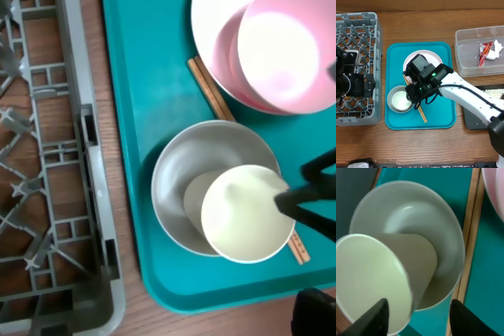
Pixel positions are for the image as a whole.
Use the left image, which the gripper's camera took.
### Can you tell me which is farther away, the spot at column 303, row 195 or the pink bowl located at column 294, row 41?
pink bowl located at column 294, row 41

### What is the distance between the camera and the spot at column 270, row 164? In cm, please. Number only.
33

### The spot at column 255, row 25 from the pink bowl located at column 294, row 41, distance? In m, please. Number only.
0.04

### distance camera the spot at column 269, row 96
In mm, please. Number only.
371

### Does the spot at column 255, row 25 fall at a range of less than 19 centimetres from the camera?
nope

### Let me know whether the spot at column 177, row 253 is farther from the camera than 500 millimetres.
nope

